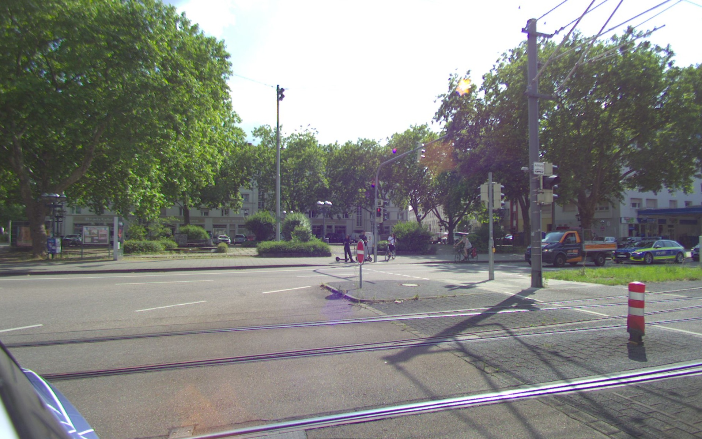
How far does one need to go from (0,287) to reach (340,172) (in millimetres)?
56748

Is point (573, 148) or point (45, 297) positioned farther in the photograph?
point (573, 148)

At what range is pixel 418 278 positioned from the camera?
13.0 meters

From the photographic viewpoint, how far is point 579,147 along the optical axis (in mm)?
29410

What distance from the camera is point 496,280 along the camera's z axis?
1178 cm

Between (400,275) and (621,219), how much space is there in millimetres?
49599

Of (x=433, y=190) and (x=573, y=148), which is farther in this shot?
(x=433, y=190)

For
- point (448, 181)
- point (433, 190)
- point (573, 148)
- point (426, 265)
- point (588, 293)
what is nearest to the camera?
point (588, 293)

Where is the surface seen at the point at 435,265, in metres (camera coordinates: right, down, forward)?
(5.21, 2.64, 21.08)

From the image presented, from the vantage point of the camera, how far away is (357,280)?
12.4 metres

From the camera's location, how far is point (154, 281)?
1368 centimetres

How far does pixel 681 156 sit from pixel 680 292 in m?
27.2

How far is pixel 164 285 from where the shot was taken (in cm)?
1246

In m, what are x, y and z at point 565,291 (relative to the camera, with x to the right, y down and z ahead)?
(5.62, 1.81, 9.32)

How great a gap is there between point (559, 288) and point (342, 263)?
13108mm

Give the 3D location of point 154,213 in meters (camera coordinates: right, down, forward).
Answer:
(-18.95, -0.49, 36.17)

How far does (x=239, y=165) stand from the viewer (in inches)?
1995

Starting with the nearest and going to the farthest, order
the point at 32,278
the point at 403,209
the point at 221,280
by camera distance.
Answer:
the point at 221,280, the point at 32,278, the point at 403,209

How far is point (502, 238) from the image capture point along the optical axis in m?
29.8

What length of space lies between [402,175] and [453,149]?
13079mm

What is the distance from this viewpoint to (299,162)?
62.7 meters

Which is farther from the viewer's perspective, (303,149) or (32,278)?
(303,149)

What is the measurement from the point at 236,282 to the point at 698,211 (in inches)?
2212
